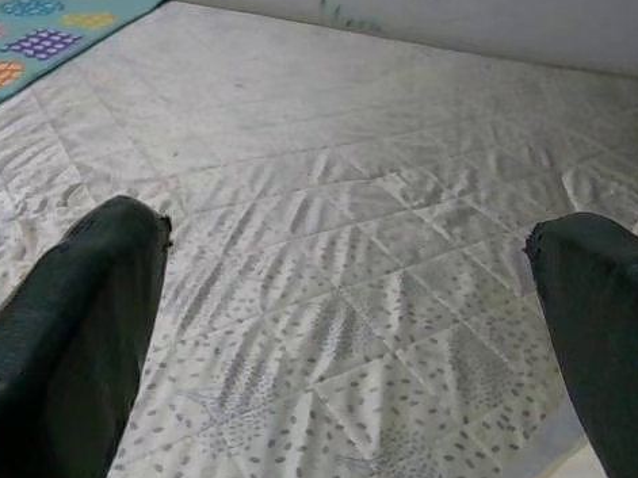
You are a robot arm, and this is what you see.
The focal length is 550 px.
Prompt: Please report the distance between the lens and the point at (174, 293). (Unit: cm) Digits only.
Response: 60

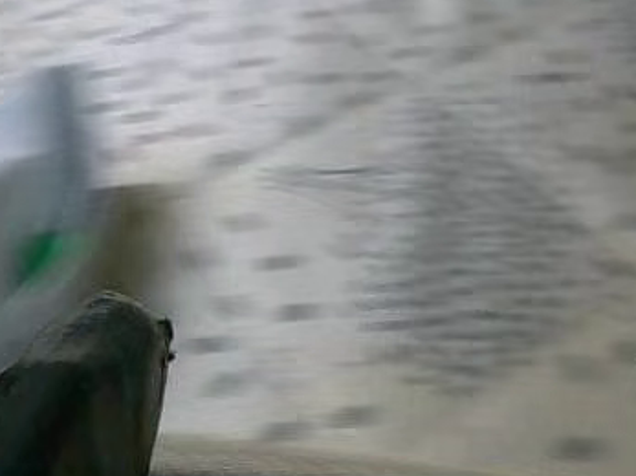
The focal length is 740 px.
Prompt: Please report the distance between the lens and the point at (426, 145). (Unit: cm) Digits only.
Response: 23

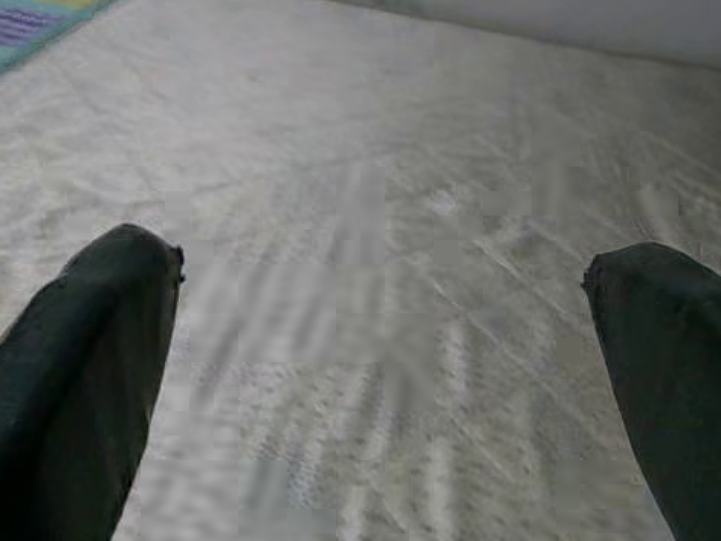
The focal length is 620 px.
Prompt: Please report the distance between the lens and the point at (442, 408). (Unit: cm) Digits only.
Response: 53

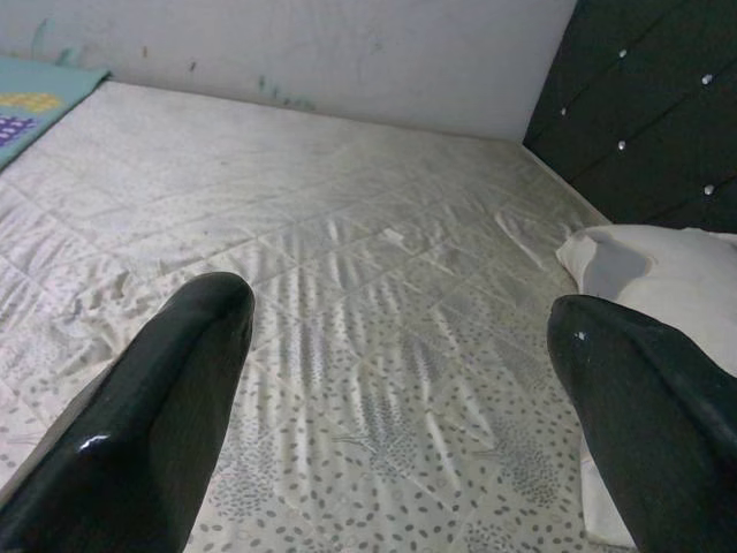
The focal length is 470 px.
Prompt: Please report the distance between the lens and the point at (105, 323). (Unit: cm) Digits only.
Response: 55

